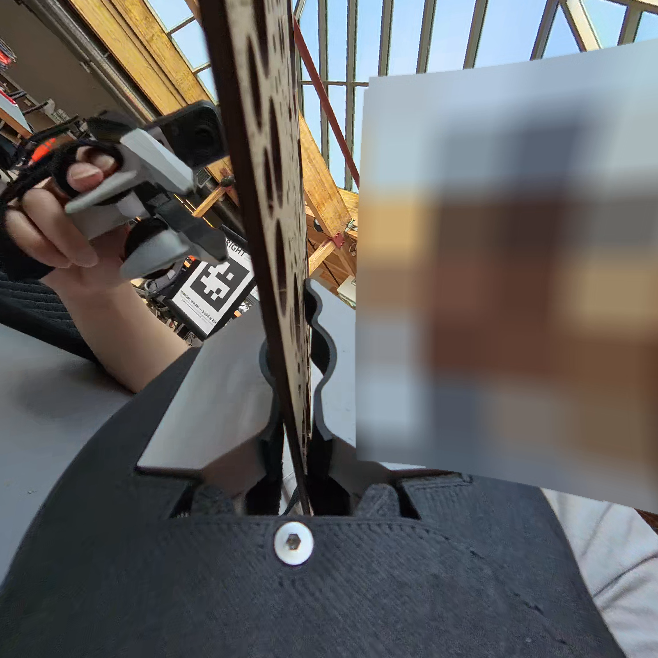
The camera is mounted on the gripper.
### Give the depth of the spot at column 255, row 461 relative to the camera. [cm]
Around 7.1 cm.

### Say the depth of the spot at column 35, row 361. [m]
Around 0.284 m.

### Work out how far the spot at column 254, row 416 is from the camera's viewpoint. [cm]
Around 7.5 cm.

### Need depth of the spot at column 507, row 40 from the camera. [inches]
Around 158.1 in.

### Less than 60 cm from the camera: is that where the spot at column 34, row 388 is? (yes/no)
Yes.

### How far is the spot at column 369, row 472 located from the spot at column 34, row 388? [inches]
Around 12.5 in.

